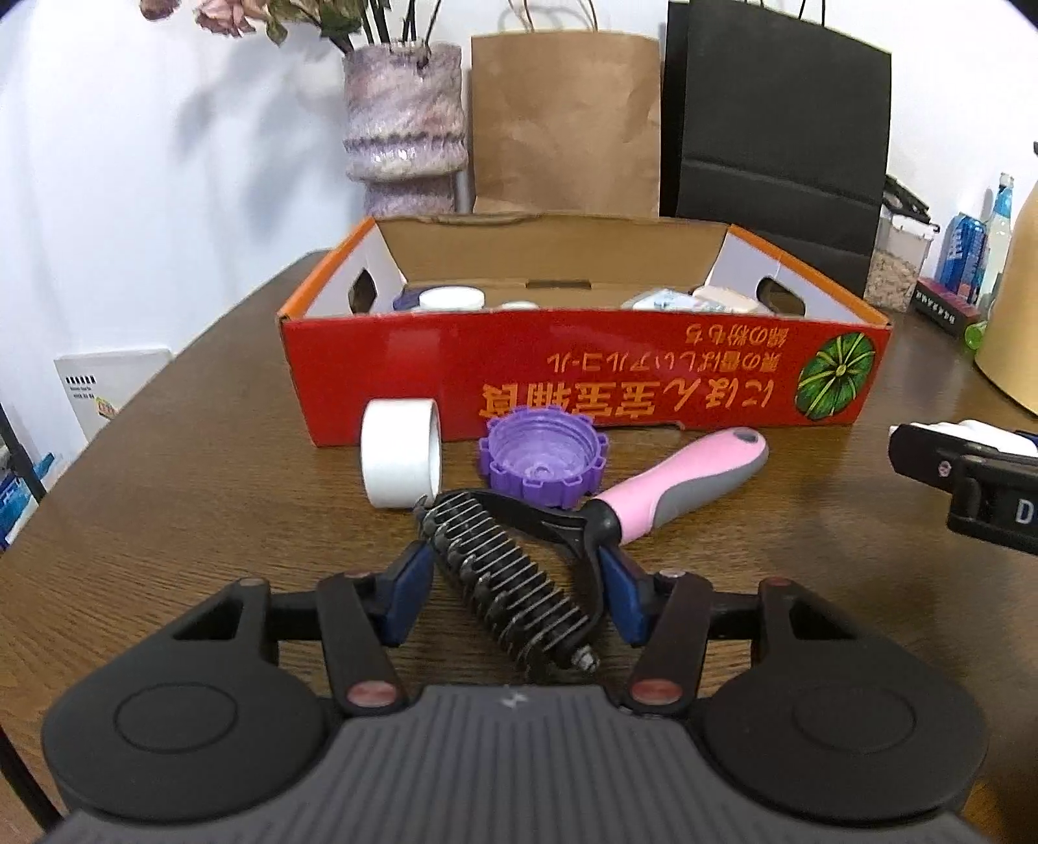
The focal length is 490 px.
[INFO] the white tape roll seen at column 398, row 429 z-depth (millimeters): 178
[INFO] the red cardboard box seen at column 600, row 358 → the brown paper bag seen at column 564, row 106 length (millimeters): 371
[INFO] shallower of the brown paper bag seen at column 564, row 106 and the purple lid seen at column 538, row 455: purple lid
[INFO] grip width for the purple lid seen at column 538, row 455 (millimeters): 50
